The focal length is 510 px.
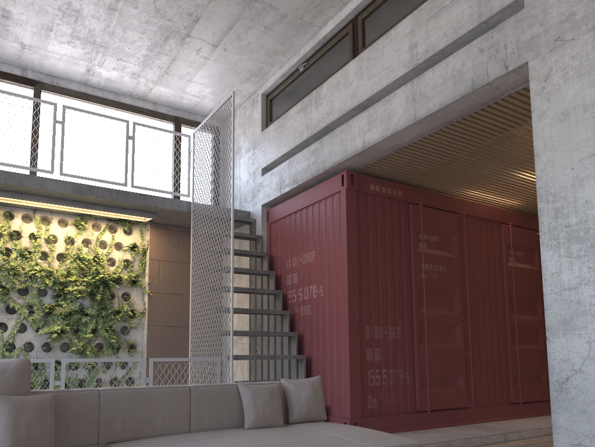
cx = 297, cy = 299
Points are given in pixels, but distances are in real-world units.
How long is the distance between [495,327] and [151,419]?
17.8 feet

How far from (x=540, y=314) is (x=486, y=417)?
6.61 feet

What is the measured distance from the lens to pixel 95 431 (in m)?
3.27

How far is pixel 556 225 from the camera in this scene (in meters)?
3.68

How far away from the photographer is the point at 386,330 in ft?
20.2

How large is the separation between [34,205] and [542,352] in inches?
300

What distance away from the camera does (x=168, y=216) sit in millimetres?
7504

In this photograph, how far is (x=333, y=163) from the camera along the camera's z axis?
19.9ft

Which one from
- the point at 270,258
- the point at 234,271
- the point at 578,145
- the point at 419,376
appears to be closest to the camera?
the point at 578,145

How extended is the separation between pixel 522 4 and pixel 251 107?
15.4ft

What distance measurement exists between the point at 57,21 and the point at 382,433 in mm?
6244

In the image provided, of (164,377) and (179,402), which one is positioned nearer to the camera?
(179,402)

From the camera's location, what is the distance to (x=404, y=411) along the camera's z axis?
6179 millimetres

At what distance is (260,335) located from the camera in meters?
6.26

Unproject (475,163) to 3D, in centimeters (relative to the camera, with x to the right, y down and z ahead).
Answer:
(211, -161, 604)

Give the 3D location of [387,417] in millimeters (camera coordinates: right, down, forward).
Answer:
(1062, 1376, 5991)

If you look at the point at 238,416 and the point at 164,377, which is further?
the point at 164,377

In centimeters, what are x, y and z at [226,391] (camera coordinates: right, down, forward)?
(-53, 68, 379)

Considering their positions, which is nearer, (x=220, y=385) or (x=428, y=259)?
(x=220, y=385)

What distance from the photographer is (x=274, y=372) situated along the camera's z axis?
6941mm

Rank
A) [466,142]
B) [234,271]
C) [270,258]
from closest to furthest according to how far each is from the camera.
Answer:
[466,142] < [234,271] < [270,258]

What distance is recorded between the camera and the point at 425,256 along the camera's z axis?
6590 millimetres

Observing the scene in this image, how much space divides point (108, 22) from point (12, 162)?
2346 millimetres
